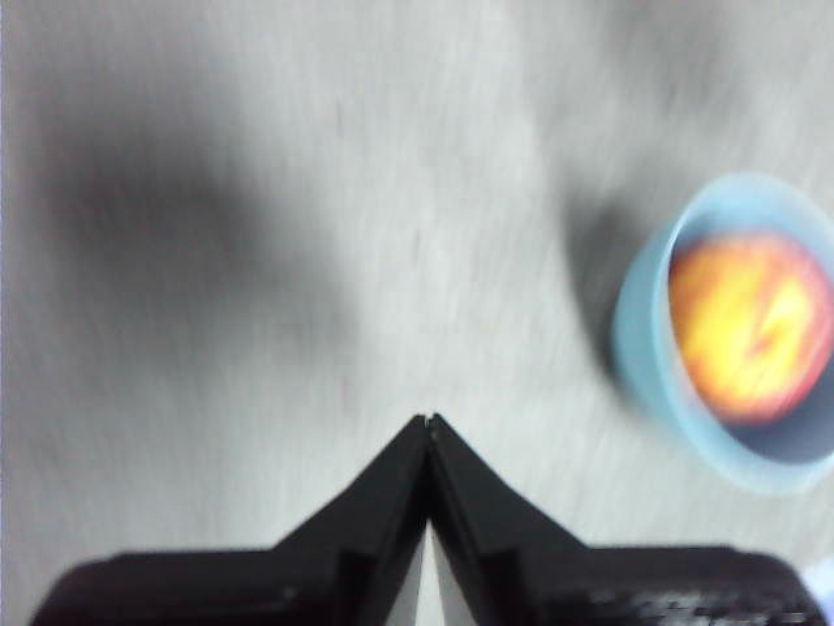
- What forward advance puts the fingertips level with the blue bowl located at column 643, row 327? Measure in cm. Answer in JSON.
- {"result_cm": 10.0}
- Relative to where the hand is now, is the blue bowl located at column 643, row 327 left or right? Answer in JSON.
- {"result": "right"}
